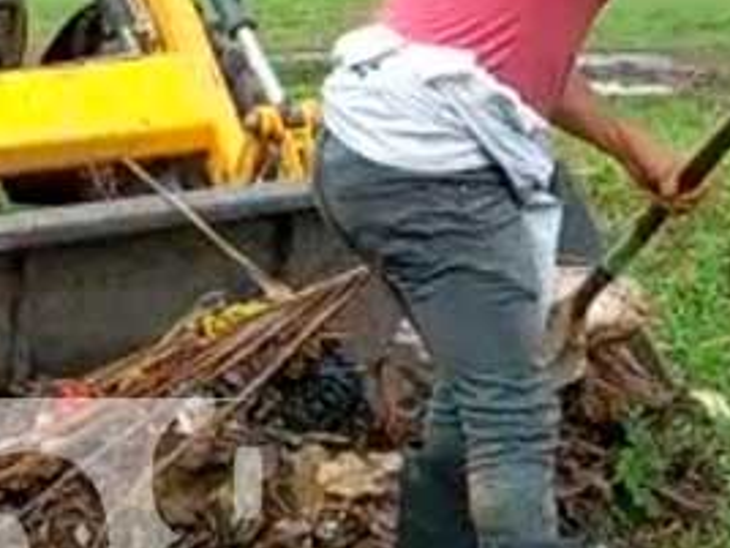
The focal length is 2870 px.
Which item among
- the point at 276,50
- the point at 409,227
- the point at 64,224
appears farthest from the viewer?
the point at 276,50

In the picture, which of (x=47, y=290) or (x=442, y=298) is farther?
(x=47, y=290)

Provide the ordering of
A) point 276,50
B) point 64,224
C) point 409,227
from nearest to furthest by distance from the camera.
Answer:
point 409,227, point 64,224, point 276,50

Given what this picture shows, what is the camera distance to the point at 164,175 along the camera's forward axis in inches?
274

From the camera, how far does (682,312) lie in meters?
8.20

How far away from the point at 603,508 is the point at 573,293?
471 mm

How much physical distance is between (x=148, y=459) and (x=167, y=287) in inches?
32.4

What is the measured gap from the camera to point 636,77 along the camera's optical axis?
49.5 feet

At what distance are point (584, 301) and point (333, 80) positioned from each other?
79 centimetres

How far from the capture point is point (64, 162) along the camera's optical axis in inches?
267

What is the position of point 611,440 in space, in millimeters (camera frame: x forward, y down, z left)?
(6125, 353, -523)

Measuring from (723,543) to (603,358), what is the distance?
0.47 metres

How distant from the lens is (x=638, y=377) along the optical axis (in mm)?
6170

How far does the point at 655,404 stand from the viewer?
243 inches

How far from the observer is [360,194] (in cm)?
530

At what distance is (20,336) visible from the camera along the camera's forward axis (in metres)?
6.43

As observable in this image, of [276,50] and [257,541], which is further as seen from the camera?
[276,50]

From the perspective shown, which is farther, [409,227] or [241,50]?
[241,50]

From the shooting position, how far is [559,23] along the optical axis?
207 inches

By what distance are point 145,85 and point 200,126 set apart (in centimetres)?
18

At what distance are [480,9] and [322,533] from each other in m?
1.23

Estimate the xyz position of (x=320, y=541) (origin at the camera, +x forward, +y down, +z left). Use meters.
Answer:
(5.82, 0.54, 0.09)

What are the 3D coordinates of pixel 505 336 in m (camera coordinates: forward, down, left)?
(5.26, 0.11, -0.26)
